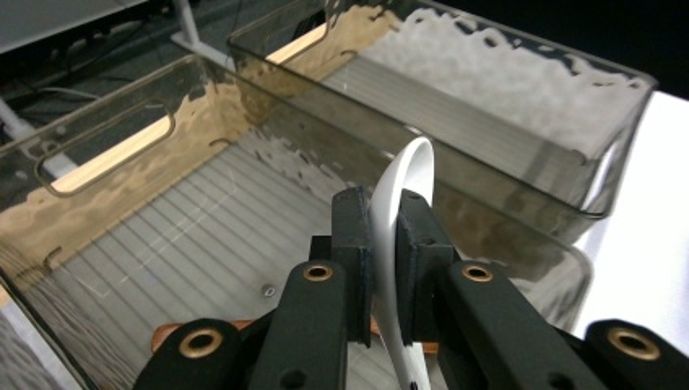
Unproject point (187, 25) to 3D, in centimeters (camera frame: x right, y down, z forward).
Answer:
(-70.5, -76.3, 157.4)

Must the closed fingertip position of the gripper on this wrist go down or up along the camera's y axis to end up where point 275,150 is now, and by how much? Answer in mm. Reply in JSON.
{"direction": "up", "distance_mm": 39}

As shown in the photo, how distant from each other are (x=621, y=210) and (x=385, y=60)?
0.800ft

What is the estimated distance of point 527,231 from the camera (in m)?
0.158

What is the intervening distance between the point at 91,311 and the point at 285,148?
5.91 inches

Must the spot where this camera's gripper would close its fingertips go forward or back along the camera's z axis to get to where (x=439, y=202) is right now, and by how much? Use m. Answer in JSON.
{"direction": "forward", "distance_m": 0.069}

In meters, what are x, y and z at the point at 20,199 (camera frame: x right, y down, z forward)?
(-0.177, 0.002, 0.191)

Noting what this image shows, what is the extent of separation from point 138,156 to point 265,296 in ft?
0.432

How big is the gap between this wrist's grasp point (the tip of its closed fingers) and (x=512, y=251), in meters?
0.095

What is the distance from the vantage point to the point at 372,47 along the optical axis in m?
0.362

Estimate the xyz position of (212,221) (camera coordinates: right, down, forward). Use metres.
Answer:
(-0.091, 0.018, 0.241)

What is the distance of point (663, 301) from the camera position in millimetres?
217

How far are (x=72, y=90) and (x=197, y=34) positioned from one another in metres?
0.587

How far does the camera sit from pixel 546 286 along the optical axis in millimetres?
166

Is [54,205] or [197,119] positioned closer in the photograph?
[54,205]

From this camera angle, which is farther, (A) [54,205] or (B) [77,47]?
(B) [77,47]

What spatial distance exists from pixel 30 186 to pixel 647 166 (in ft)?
1.422

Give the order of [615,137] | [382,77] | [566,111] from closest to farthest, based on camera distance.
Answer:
1. [615,137]
2. [566,111]
3. [382,77]

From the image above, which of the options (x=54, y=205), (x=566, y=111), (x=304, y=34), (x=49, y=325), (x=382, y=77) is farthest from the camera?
(x=382, y=77)

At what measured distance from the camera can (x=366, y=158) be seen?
19.5cm

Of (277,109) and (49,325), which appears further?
(277,109)

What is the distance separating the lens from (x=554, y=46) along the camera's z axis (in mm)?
262

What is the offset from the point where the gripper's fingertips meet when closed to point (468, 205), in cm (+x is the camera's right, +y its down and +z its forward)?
(5.1, -0.2, 5.7)

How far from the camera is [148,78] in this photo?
0.222m

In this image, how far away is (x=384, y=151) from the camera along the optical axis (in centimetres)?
18.5

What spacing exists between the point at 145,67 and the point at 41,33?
38.4 centimetres

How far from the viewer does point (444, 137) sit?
30.2 cm
